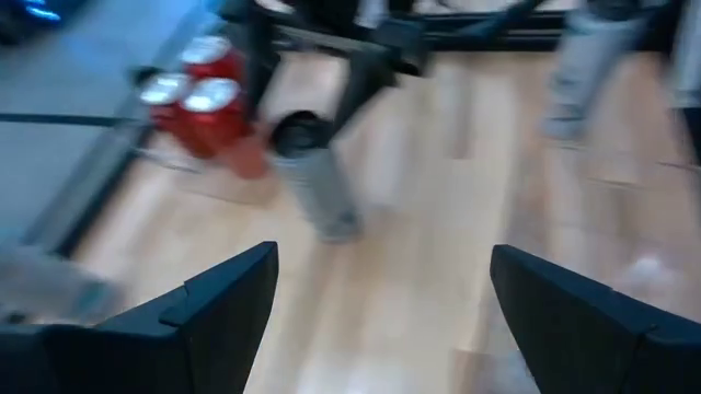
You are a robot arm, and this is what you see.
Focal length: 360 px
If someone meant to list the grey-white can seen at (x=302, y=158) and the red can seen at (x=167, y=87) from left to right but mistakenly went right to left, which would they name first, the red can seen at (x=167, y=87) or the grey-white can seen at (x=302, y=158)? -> The grey-white can.
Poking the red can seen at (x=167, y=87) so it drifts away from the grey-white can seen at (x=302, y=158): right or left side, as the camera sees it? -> Right.
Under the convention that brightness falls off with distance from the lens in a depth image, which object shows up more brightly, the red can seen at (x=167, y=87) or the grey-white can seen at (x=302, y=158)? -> The grey-white can.
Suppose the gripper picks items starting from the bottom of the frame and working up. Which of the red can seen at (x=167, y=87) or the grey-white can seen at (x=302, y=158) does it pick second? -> The red can.
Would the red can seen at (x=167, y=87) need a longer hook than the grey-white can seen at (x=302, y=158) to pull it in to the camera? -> Yes.
